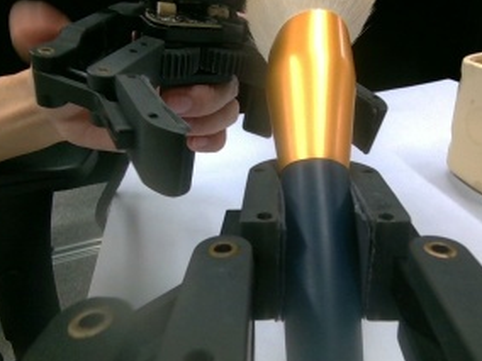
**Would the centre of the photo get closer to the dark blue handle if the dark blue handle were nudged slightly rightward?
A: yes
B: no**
B

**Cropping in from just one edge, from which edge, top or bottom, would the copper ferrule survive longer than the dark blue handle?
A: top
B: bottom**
B

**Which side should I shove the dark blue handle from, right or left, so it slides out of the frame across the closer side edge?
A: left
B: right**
A

